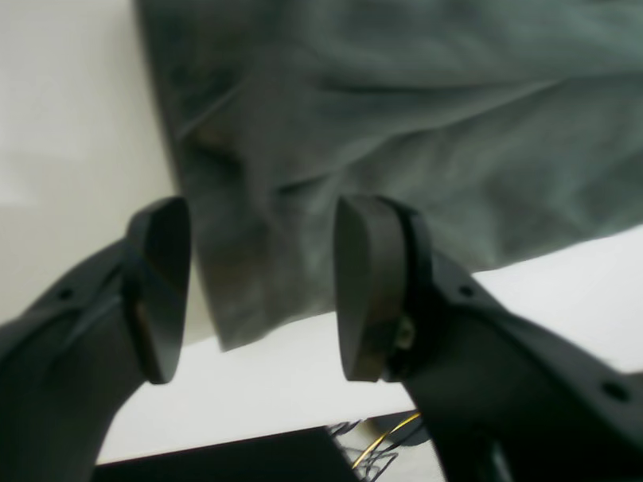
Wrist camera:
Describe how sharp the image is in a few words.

Soft and somewhat blurry

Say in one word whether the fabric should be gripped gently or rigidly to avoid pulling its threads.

Gently

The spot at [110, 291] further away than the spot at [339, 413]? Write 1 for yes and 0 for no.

0

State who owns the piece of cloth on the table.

The photo can't show who owns the cloth.

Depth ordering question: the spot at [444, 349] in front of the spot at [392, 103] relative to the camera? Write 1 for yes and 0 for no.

1

